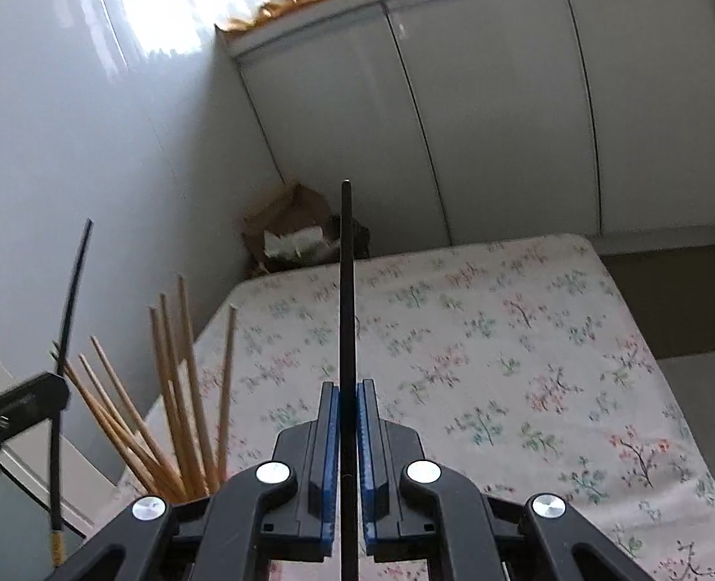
Pick the farther one: the surface at <582, 209> or the surface at <319, 331>.
surface at <582, 209>
Give me the range from the camera to the surface at <563, 310>. (Unit: cm) No need to be exact. Leave out the unit.
40
So how far away from us is the surface at <625, 77> in this picture, in cm? No need to be exact. Leave out the unit.
63
Determine whether the surface at <582, 501> is positioned farther from the camera than the surface at <487, 346>. Write 1 for yes and 0 for no.
0
Work out how far the surface at <625, 77> is from the surface at <582, 209>. (Unit: cm) No need to be exact. Leave out the unit.
34
Could you work out the distance between the surface at <319, 331> and the surface at <392, 87>, in cm? No need to be exact. Leave out the unit.
61
